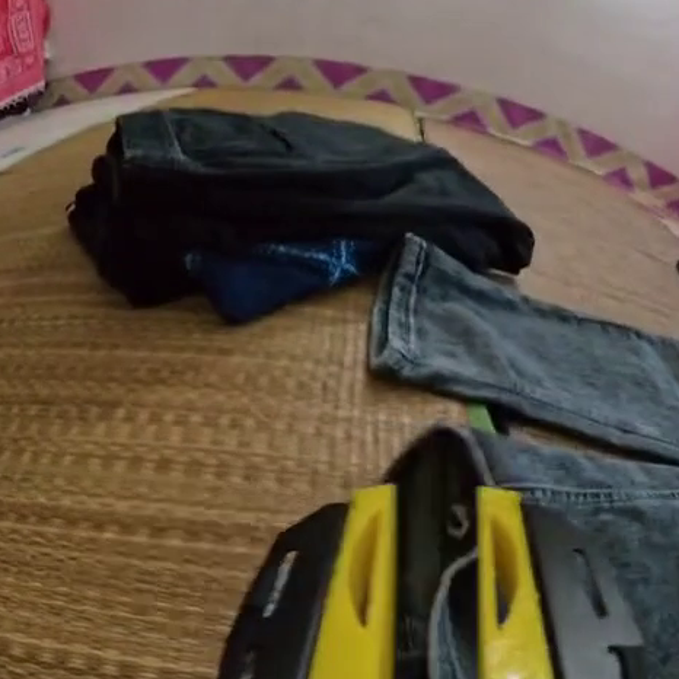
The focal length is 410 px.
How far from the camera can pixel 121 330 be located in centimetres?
40.0

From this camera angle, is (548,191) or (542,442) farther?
(548,191)

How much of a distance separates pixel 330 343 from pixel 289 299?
0.074 metres

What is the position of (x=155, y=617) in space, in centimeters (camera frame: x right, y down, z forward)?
(-11.4, 14.1, 18.8)

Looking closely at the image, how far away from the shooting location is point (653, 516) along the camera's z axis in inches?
10.56

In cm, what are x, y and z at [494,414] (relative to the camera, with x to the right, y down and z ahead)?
(14.0, 6.4, 35.1)

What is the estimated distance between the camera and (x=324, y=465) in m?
0.282

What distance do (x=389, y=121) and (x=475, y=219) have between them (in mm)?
1526

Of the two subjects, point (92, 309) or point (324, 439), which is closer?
point (324, 439)

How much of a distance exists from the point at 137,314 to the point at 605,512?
484 mm

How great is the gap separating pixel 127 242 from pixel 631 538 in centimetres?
54.6

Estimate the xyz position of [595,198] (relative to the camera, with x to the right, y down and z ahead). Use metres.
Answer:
(0.987, -0.659, 1.499)

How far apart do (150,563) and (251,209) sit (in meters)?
0.326

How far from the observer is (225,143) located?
500 millimetres

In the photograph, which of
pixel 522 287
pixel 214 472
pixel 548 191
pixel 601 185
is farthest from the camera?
pixel 601 185

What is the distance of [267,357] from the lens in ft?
1.230

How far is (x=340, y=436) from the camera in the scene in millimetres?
306

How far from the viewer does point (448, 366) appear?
37.5 centimetres

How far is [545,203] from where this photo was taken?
1155 millimetres

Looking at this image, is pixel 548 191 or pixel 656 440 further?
pixel 548 191

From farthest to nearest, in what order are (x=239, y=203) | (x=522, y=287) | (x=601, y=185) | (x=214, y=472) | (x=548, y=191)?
(x=601, y=185) → (x=548, y=191) → (x=522, y=287) → (x=239, y=203) → (x=214, y=472)

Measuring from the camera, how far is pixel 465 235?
543 millimetres

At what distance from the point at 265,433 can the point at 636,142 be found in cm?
307.6
